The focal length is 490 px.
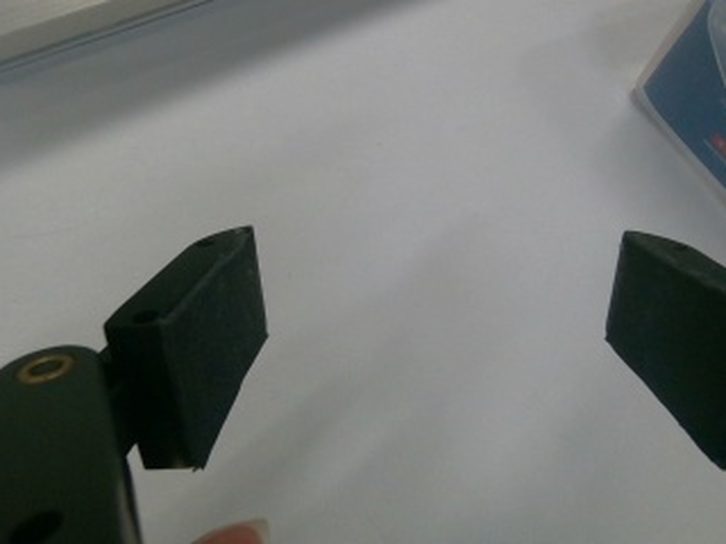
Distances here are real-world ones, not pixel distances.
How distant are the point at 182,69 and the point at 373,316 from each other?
0.132 metres

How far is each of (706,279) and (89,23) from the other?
0.752ft

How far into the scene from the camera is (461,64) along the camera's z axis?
0.222m

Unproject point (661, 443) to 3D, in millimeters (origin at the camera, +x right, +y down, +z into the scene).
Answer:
(95, 55, 149)

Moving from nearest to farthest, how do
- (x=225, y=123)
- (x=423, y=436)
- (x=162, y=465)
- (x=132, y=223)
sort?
(x=162, y=465) < (x=423, y=436) < (x=132, y=223) < (x=225, y=123)

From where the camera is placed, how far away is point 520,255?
178mm

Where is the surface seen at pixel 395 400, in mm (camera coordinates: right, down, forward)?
(10, 39, 149)

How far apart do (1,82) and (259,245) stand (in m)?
0.120

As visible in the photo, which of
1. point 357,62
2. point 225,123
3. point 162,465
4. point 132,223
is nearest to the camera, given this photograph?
point 162,465

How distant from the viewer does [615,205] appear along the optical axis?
0.193 metres

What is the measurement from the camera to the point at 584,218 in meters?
0.188

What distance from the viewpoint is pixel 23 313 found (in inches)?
6.05

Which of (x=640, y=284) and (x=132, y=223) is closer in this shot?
(x=640, y=284)

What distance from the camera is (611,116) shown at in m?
0.216

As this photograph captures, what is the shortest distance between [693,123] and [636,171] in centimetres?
3.5

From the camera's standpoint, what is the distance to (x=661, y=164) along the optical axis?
8.07 inches

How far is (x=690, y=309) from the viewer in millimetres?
81

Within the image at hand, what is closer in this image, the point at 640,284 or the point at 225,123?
the point at 640,284

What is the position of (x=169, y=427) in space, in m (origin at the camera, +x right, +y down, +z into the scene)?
(-0.029, 0.024, 0.077)

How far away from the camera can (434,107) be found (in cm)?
20.9

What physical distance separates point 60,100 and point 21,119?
0.048 ft

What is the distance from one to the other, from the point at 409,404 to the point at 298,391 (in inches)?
1.33

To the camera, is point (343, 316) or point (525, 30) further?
point (525, 30)
